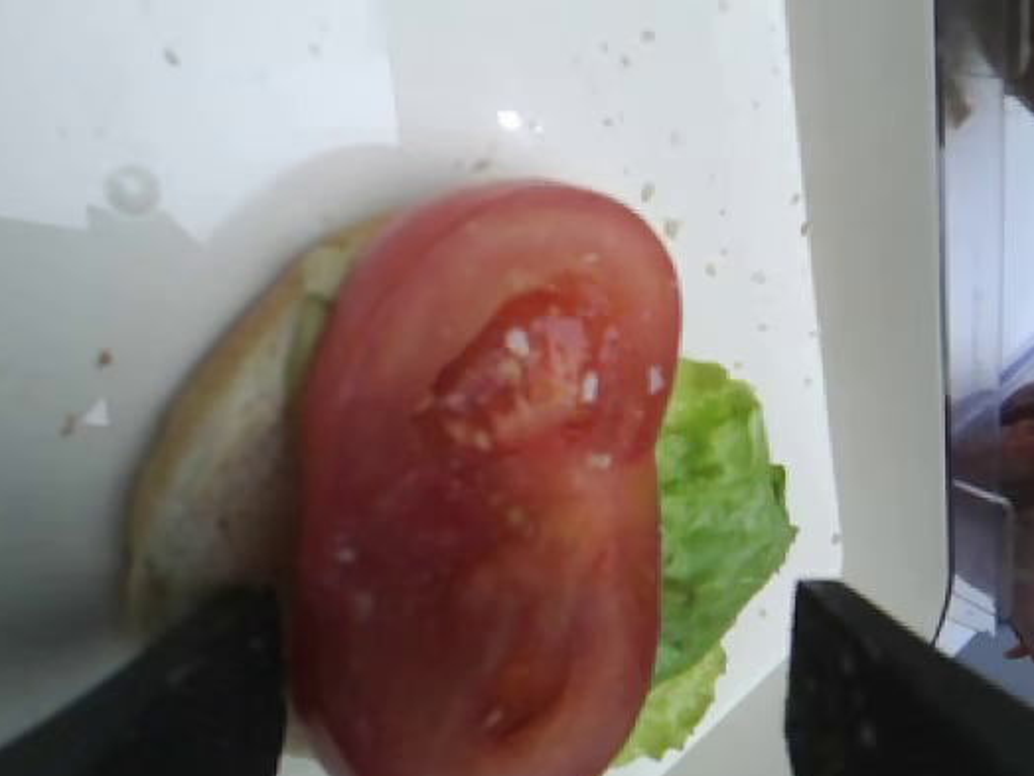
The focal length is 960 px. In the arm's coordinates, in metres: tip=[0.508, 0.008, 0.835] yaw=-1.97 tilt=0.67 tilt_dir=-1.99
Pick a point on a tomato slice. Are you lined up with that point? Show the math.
Tomato slice: at (492, 504)
Spot straight below the gripper: (477, 606)
Gap right in the picture ≈ 0.006 m
Gap up in the picture ≈ 0.012 m
Picture right, in the arm's axes = (cos(yaw), sin(yaw)) = (cos(-1.97), sin(-1.97)) = (-0.389, -0.921)
Picture up, in the arm's axes = (-sin(yaw), cos(yaw)) = (0.921, -0.389)
Move = gap right × picture right + gap up × picture up = 0.006 × (-0.389, -0.921) + 0.012 × (0.921, -0.389) = (0.009, -0.010) m
Goal = tip + move = (0.508, 0.008) + (0.009, -0.010) = (0.517, -0.002) m
Distance to move = √(0.009² + (-0.010)²) = 0.013 m
Lined up (within 0.02 m)? 0.013 < 0.02, so yes
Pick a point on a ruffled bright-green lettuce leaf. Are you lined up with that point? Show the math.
Ruffled bright-green lettuce leaf: at (717, 504)
Spot straight below the gripper: (477, 606)
Gap right in the picture ≈ 0.056 m
Gap up in the picture ≈ -0.004 m
Picture right, in the arm's axes = (cos(yaw), sin(yaw)) = (cos(-1.97), sin(-1.97)) = (-0.389, -0.921)
Picture up, in the arm's axes = (-sin(yaw), cos(yaw)) = (0.921, -0.389)
Move = gap right × picture right + gap up × picture up = 0.056 × (-0.389, -0.921) + (-0.004) × (0.921, -0.389) = (-0.025, -0.050) m
Goal = tip + move = (0.508, 0.008) + (-0.025, -0.050) = (0.483, -0.042) m
Distance to move = √((-0.025)² + (-0.050)²) = 0.056 m
Lined up (within 0.02 m)? 0.056 ≥ 0.02, so no
